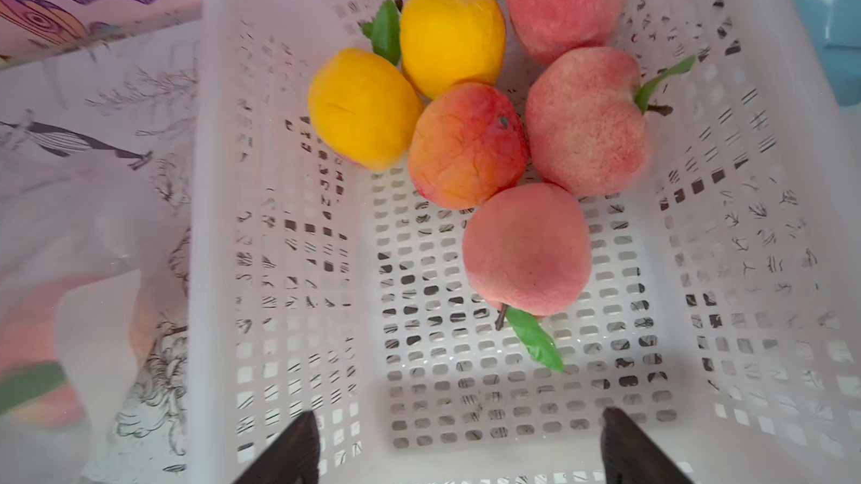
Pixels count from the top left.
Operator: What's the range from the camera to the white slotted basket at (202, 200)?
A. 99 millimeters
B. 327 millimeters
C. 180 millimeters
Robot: C
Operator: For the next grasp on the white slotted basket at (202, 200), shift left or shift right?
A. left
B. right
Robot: A
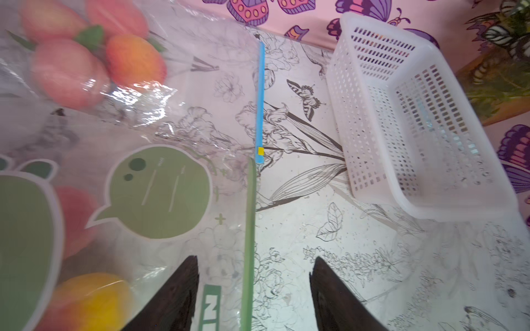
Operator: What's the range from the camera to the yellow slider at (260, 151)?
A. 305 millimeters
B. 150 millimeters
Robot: A
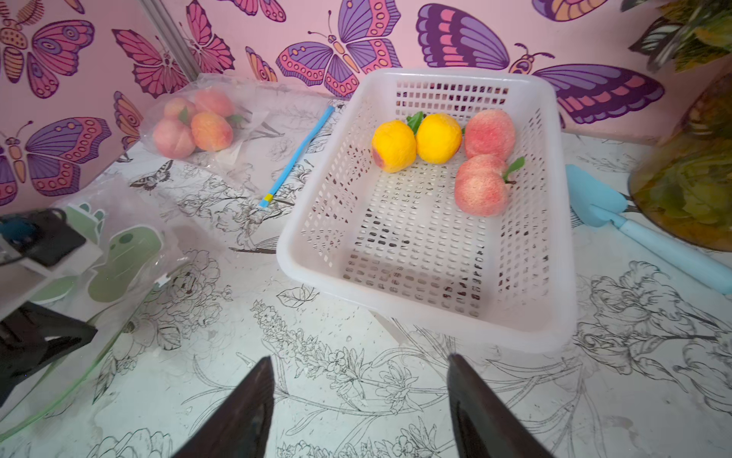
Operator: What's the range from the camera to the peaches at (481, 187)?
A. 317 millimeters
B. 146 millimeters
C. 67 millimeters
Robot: A
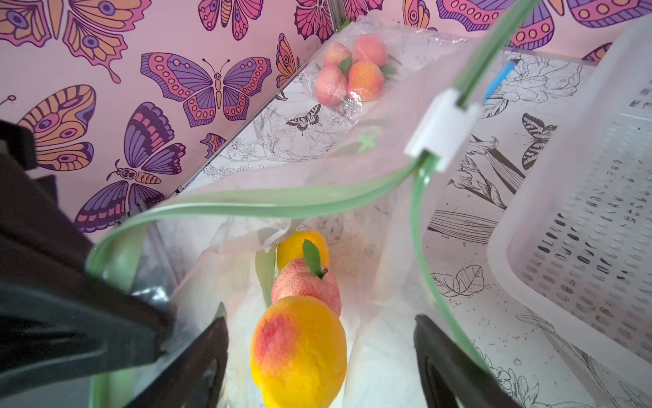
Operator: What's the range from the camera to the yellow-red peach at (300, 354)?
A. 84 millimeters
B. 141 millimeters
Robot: B
